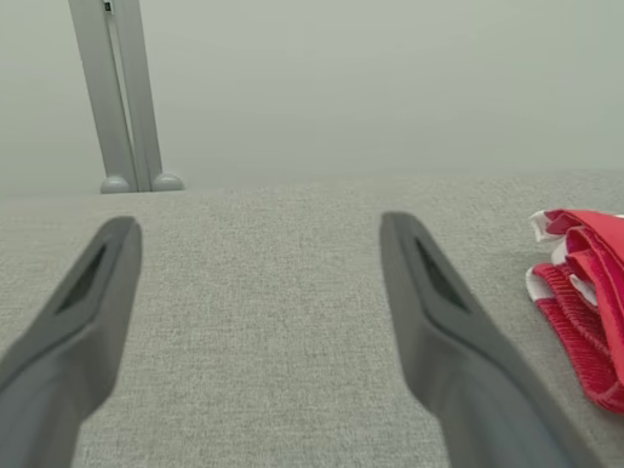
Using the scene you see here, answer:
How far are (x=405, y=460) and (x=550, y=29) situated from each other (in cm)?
58.4

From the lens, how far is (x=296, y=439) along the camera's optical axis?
0.840 feet

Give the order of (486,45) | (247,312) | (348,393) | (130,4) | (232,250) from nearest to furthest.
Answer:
(348,393) → (247,312) → (232,250) → (130,4) → (486,45)

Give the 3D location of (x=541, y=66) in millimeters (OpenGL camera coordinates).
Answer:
(262, 194, -707)

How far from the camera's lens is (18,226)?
0.40 meters

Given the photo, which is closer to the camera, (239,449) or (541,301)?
(239,449)

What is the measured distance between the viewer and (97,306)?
86 mm

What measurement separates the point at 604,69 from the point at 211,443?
2.155 feet

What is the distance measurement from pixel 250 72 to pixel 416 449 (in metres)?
0.52

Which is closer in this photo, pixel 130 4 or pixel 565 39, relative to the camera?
pixel 130 4

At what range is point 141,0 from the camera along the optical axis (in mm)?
631

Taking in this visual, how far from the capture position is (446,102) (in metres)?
0.72

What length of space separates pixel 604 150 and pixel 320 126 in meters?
0.35

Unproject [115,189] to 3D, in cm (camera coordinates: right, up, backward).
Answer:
(-25.1, 5.6, -74.5)

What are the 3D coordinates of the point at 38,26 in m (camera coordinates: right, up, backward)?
(-0.310, 0.236, -0.632)

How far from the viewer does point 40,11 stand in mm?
624

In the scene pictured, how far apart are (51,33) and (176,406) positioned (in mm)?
536

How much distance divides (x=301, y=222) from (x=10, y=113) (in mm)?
474

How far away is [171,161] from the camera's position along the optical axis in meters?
0.74

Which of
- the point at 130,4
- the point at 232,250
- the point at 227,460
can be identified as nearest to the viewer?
the point at 227,460

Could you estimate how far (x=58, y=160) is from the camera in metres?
0.72

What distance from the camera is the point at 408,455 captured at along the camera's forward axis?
253 mm
